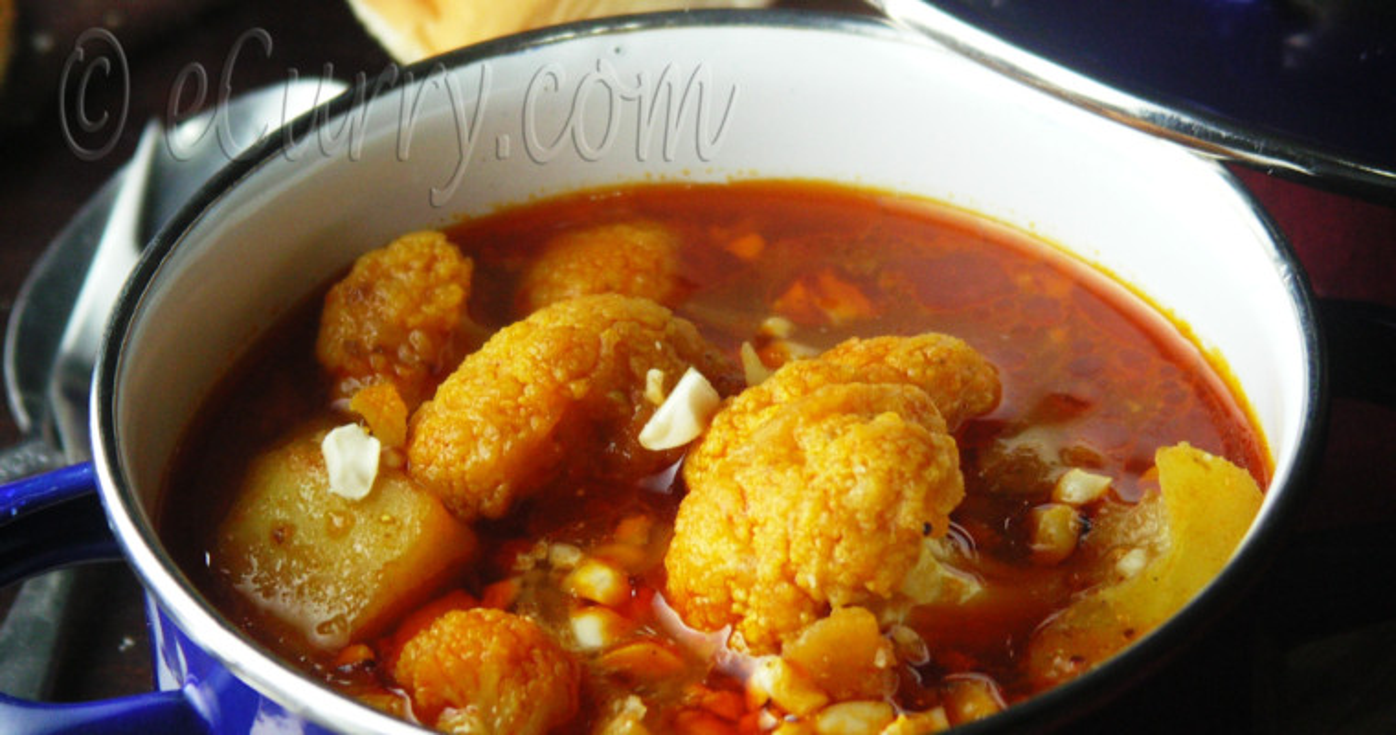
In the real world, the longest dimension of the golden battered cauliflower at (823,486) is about 4.9cm.
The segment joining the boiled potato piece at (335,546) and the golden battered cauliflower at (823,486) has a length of 6.8cm.
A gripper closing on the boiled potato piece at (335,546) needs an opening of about 3.3cm.
